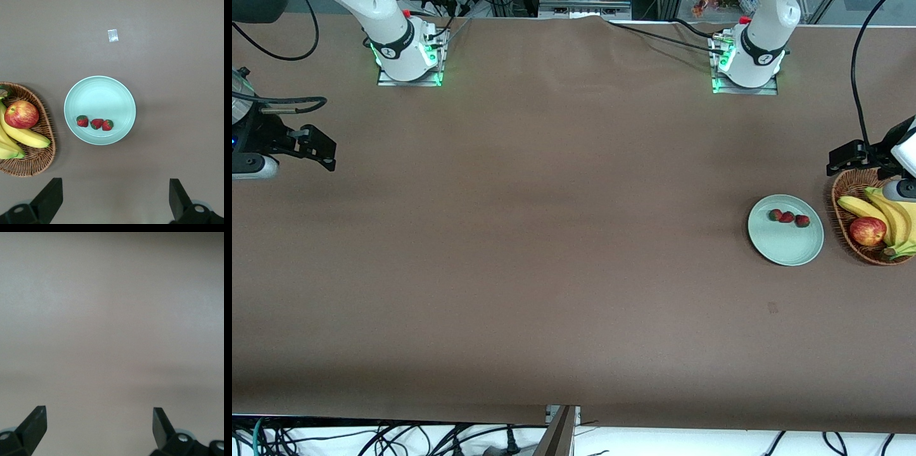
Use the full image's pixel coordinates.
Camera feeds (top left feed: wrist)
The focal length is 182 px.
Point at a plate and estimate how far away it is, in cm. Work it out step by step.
Pixel: (100, 95)
Opposite edges: (74, 85), (125, 135)
Size in the image = √((125 - 74)² + (135 - 85)²) = 71 px
Physical size ≈ 19.9 cm
Distance from the camera = focal length · physical size / size in the image = 182 · 19.9 / 71 = 51.0 cm
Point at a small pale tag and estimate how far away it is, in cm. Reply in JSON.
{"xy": [113, 36], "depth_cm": 48.0}
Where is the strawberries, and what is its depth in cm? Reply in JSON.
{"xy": [96, 124], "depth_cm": 50.9}
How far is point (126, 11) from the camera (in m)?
0.47
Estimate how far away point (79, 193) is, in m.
0.59
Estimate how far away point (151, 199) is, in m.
0.61
